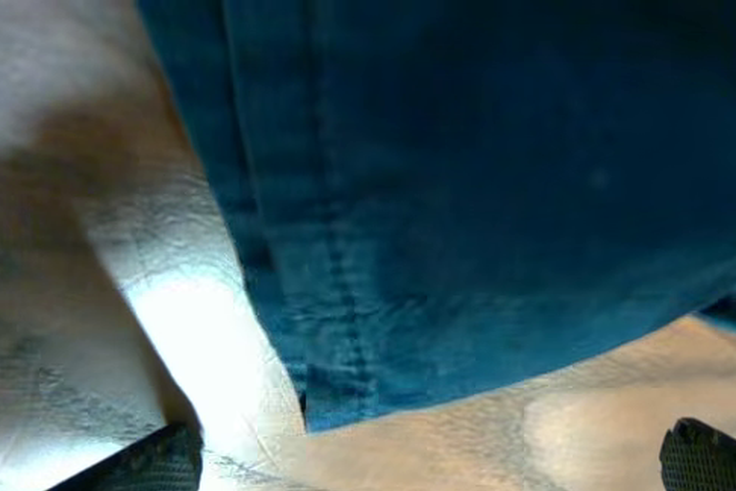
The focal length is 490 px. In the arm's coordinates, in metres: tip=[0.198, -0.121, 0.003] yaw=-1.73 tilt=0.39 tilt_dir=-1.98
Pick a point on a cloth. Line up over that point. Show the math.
Cloth: pixel (520, 176)
Spot straight below the gripper: (400, 394)
Gap right in the image ≈ 0.026 m
Gap up in the image ≈ 0.046 m
Image right, in the arm's axes = (cos(yaw), sin(yaw)) = (cos(-1.73), sin(-1.73)) = (-0.159, -0.987)
Image up, in the arm's axes = (-sin(yaw), cos(yaw)) = (0.987, -0.159)
Move = gap right · image right + gap up · image up = 0.026 · (-0.159, -0.987) + 0.046 · (0.987, -0.159) = (0.041, -0.033) m
New position = tip + move = (0.198, -0.121) + (0.041, -0.033) = (0.239, -0.154) m
Distance to move = √(0.041² + (-0.033)²) = 0.053 m
Lined up before moving (within 0.02 m)? 0.053 ≥ 0.02, so no
